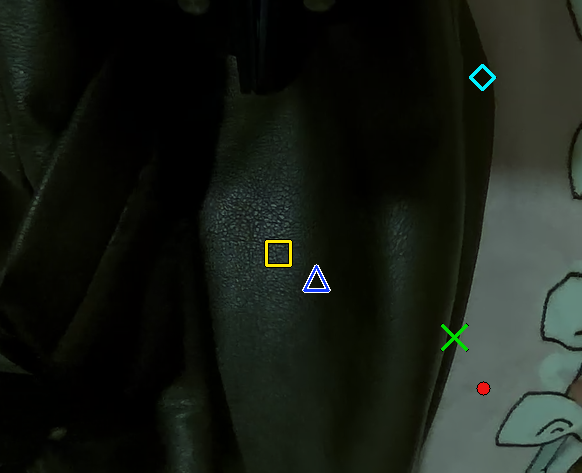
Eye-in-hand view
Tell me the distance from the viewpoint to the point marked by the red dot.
9.5 inches
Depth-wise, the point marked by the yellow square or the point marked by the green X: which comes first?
the point marked by the yellow square
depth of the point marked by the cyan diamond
7.2 inches
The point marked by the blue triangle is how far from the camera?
5.6 inches
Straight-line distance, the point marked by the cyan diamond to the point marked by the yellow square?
5.9 inches
